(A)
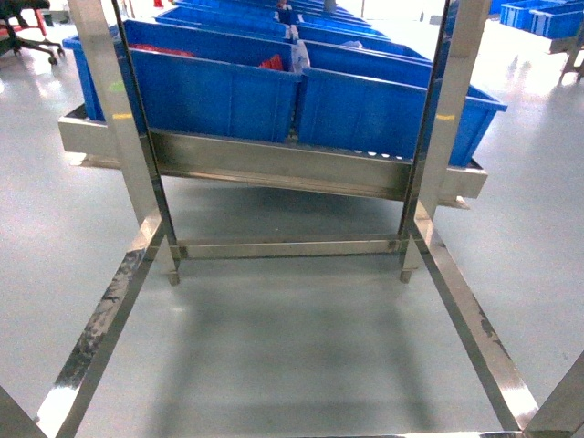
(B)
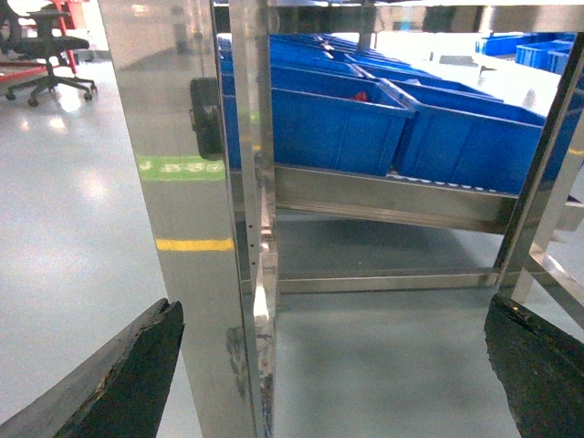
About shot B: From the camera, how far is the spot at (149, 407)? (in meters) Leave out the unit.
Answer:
0.082
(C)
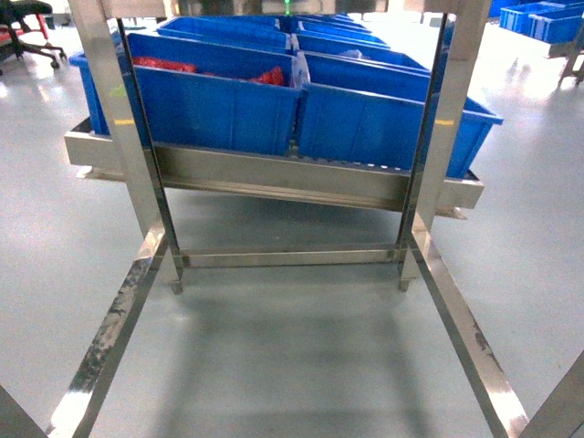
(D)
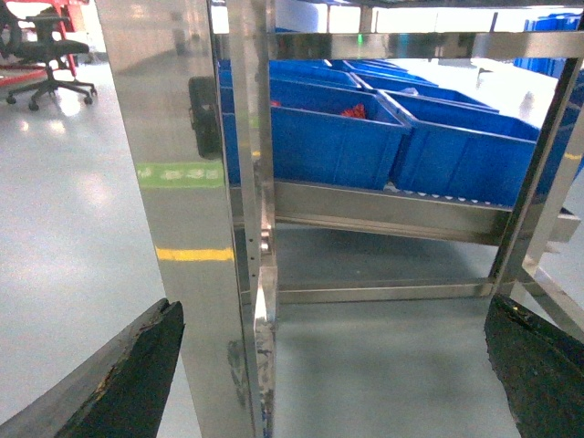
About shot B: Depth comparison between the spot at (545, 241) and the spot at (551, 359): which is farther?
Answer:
spot at (545, 241)
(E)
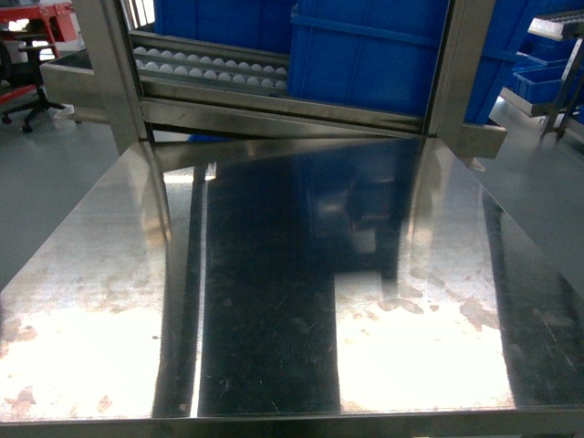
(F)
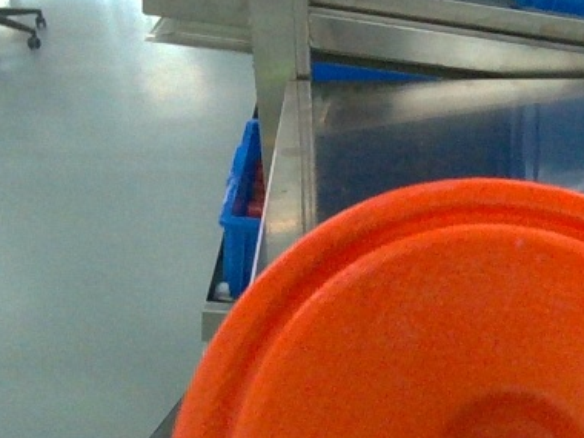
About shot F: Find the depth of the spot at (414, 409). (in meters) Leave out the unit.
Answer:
0.082
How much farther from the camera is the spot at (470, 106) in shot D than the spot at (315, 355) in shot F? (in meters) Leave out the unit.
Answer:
1.096
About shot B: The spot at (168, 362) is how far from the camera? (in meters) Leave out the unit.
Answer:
0.093
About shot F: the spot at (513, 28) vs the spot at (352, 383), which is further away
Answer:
spot at (513, 28)
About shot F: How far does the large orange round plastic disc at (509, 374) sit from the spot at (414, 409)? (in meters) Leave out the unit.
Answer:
0.014
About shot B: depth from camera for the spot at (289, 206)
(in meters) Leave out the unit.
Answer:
0.847
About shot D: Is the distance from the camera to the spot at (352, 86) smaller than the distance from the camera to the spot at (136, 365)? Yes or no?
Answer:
no
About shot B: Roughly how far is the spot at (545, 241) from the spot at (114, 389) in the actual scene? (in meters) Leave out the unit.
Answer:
0.915
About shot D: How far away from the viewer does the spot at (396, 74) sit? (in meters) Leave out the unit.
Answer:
1.848
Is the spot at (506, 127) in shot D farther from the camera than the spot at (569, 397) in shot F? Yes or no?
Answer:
yes
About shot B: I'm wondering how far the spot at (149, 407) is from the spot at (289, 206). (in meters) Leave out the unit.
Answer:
0.769
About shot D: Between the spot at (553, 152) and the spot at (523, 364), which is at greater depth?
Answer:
spot at (553, 152)
